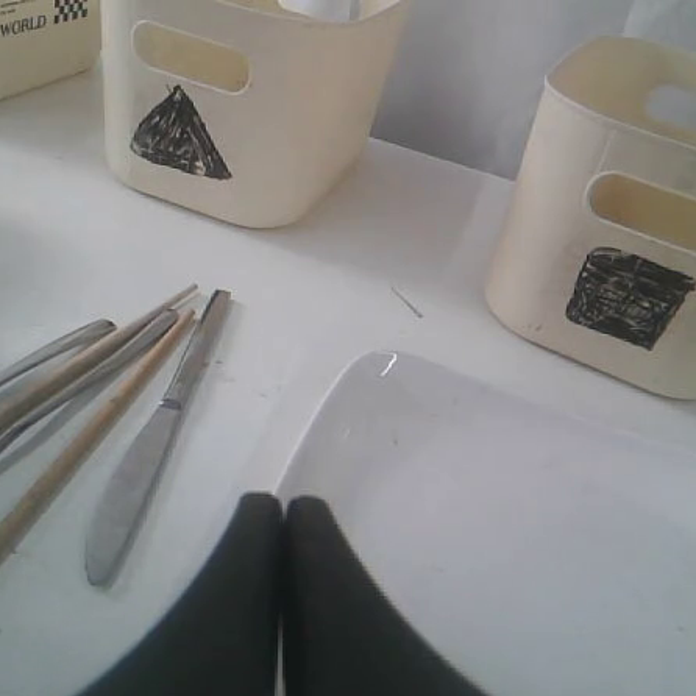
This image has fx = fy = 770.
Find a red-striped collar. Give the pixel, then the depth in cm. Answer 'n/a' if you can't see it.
n/a
Relative to the gripper, how far over to the left or right is the knife at (149, 453)? Measure in cm. Reply in plain English. Answer 'n/a' if you can't see it.
I'd say 6.2 cm left.
